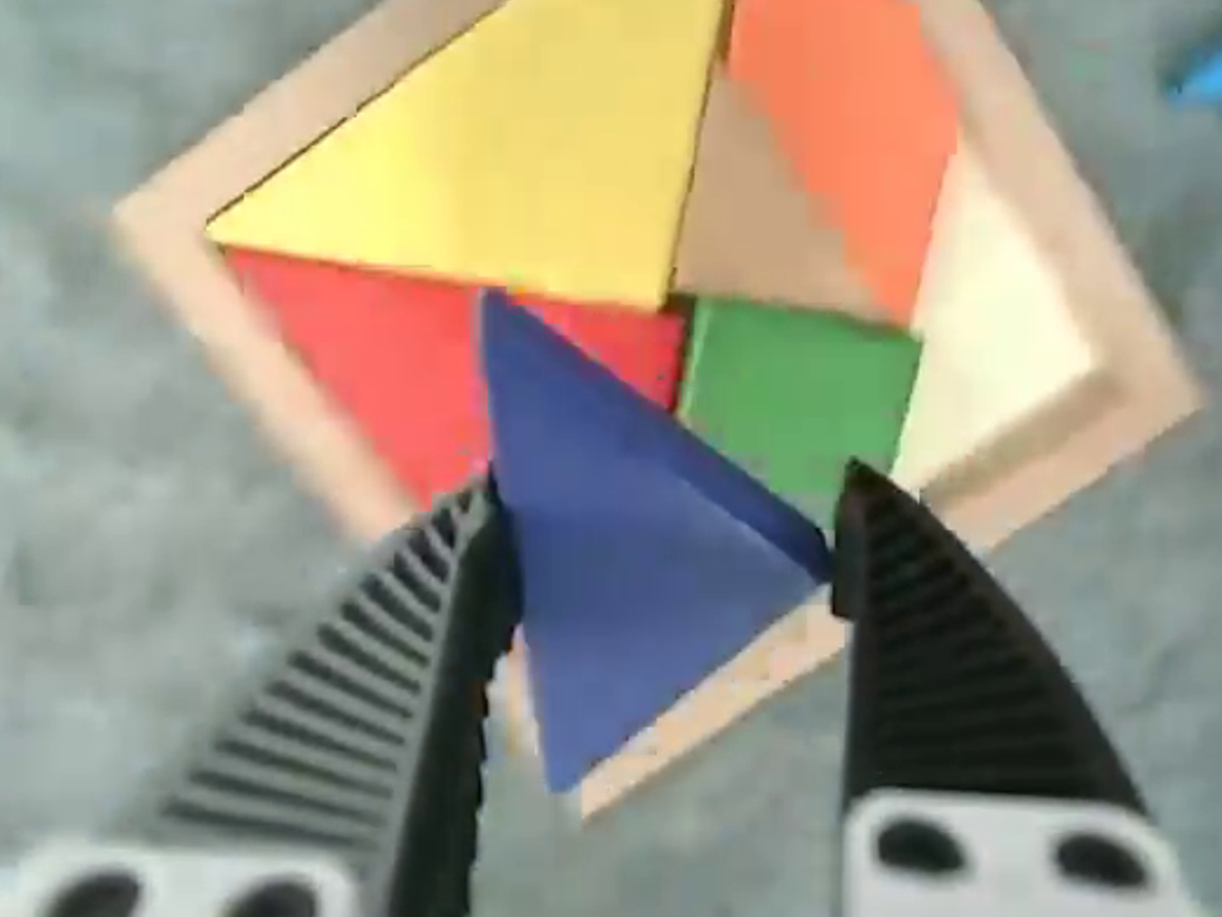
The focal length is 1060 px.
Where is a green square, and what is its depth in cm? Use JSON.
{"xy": [798, 390], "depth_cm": 16.0}
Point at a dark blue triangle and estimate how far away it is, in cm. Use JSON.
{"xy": [622, 568], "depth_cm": 11.7}
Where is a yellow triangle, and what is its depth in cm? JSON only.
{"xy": [517, 144], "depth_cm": 15.3}
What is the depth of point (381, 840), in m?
0.077
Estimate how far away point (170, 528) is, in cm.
17.3
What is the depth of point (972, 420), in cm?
17.3
